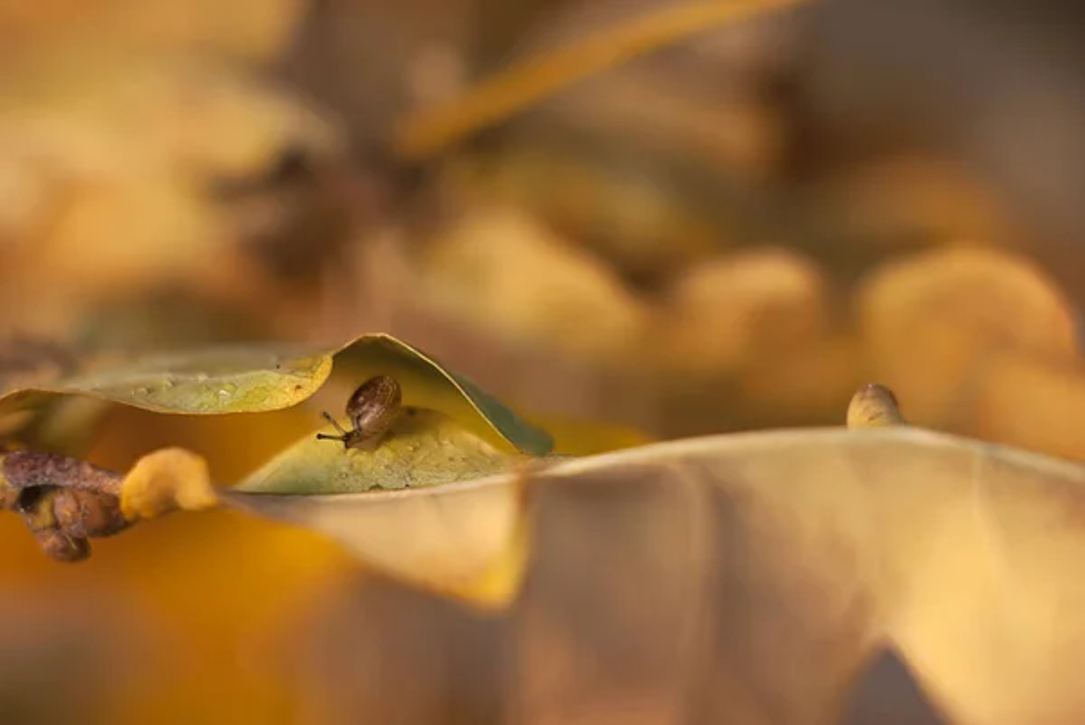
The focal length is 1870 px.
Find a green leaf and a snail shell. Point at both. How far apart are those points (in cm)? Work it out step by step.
Green leaf: pixel (387, 463), depth ≈ 11.3 cm
Snail shell: pixel (369, 413), depth ≈ 11.5 cm
Gap in the image plane ≈ 0.3 cm
Depth gap = 11.5 - 11.3 = 0.2 cm
Distance = √(gap in the image plane² + depth gap²) = √(0.3² + 0.2²) = 0.4 cm
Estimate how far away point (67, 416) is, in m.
0.12
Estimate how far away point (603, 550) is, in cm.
10.6
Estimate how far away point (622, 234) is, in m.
0.16
